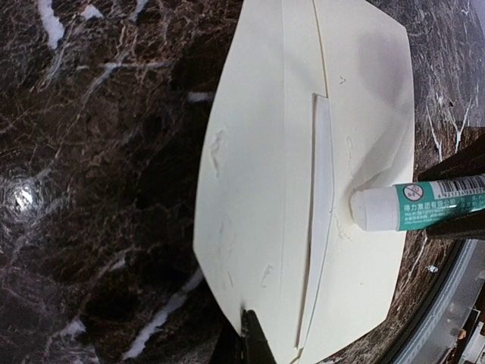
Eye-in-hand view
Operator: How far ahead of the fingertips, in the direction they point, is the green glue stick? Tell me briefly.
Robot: It's 24 mm.
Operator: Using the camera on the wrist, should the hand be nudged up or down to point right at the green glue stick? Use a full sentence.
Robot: Shift up, then it points at the green glue stick.
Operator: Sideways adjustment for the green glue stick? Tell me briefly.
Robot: My estimate is 75 mm to the right.
